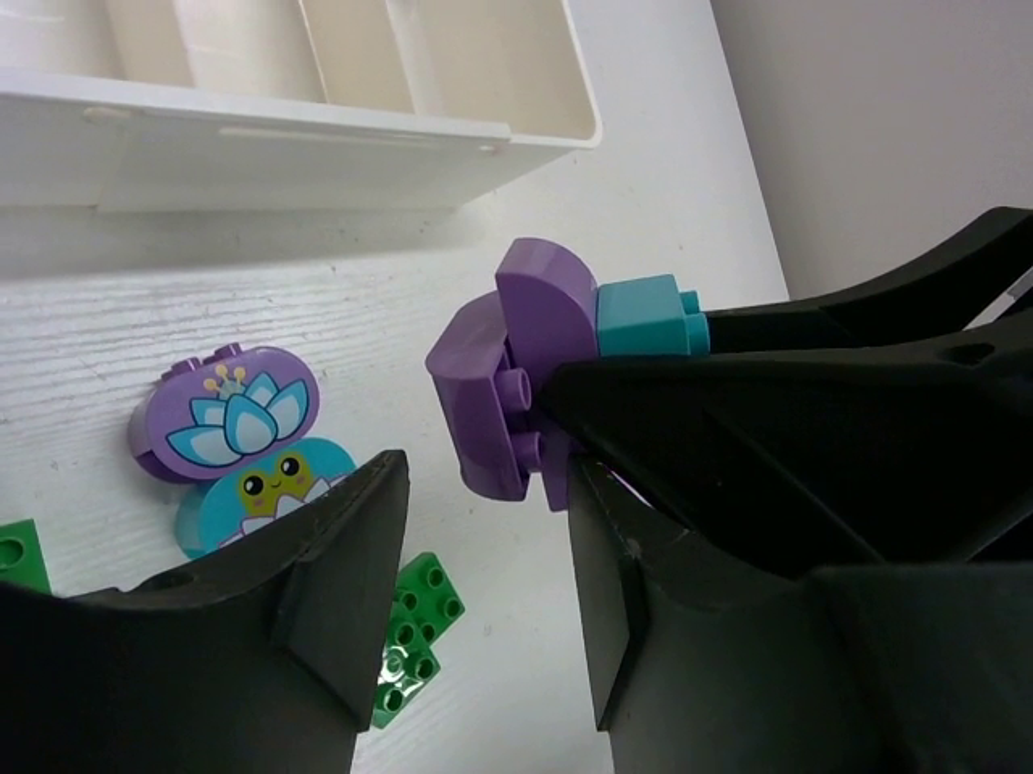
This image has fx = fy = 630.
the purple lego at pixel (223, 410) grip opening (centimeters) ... 4.1
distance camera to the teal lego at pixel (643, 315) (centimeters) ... 14.0
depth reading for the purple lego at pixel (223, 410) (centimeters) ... 22.4
